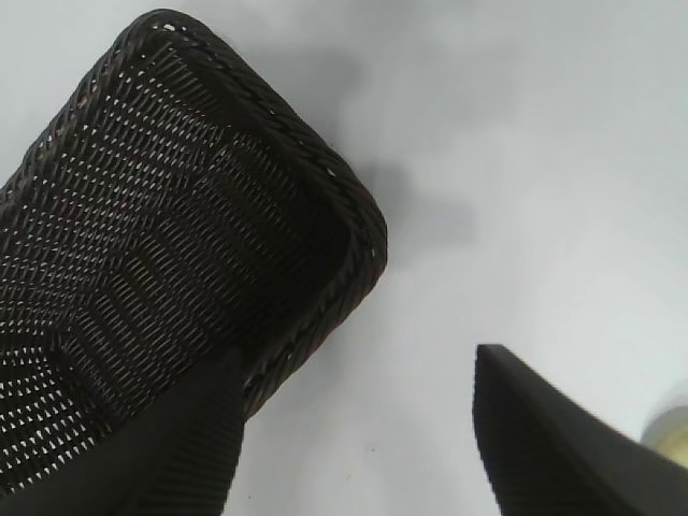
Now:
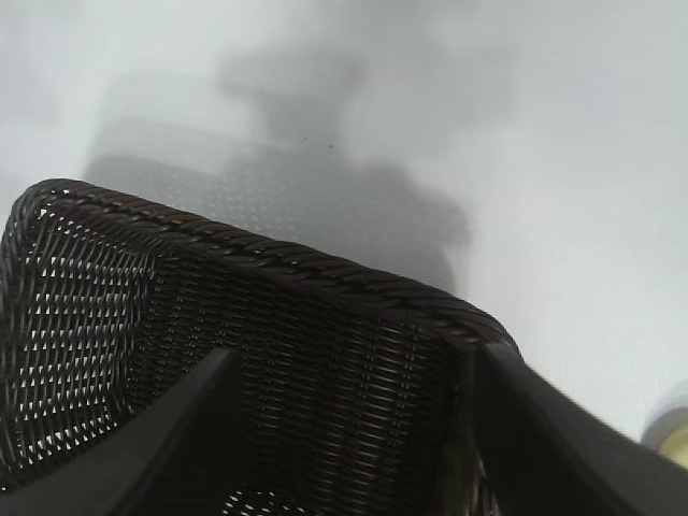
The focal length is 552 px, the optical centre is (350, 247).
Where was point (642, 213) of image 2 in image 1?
[624, 212]
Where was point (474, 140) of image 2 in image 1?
[456, 138]
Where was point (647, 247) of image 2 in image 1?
[629, 246]
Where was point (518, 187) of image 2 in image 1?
[500, 186]
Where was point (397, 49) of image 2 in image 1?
[378, 46]
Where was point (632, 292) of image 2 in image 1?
[614, 292]
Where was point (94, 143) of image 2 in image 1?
hidden
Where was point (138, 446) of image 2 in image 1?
on the gripper
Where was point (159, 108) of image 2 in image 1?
hidden
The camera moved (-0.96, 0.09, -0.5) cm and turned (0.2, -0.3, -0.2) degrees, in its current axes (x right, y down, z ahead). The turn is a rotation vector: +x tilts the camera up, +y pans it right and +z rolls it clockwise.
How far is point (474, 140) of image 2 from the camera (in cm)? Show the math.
In image 1: (456, 138)
Lens distortion: small
With the camera's turn undone = (456, 138) rotated by (-0.2, 0.3, 0.2) degrees = (459, 140)
Shift in x = 459 - 474 = -15 px
Pixels from centre = 459 - 350 = 109 px
Depth = (focal length * move right - pixels from centre * move ahead) / shift = (552 * (-0.96) - 109 * (-0.5)) / (-15) = (-529.92 - (-54.5)) / (-15) = -475.42 / (-15) = 31.7 cm
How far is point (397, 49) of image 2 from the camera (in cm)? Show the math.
In image 1: (378, 46)
Lens distortion: small
With the camera's turn undone = (378, 46) rotated by (-0.2, 0.3, 0.2) degrees = (382, 48)
Shift in x = 382 - 397 = -15 px
Pixels from centre = 382 - 350 = 32 px
Depth = (focal length * move right - pixels from centre * move ahead) / shift = (552 * (-0.96) - 32 * (-0.5)) / (-15) = (-529.92 - (-16)) / (-15) = -513.92 / (-15) = 34.3 cm
